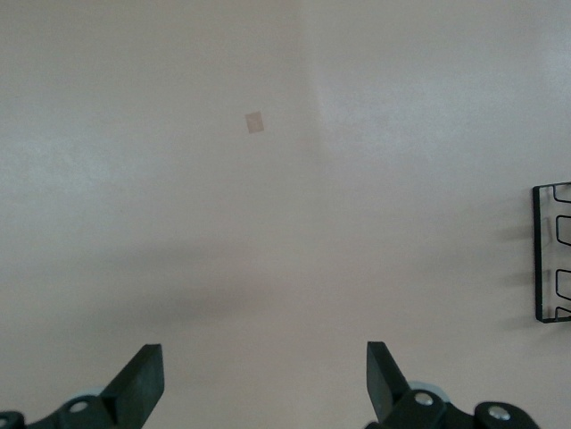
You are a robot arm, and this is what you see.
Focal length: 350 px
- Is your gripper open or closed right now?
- It is open.
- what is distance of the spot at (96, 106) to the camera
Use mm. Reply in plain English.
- Roughly 528 millimeters from the viewpoint.
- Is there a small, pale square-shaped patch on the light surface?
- Yes, there is a small, pale square-shaped patch on it.
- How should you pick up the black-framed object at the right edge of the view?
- Move so that all of it is in view, then grip it gently by its outer frame without snagging the thin curved pieces.
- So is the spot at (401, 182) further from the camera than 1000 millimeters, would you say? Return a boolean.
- False
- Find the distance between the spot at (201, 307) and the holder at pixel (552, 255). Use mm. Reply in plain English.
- Around 582 millimeters, point to point.
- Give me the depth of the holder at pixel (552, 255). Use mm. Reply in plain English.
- Maybe 561 millimeters.
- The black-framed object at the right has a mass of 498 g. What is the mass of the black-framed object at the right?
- Its mass is 498 g.
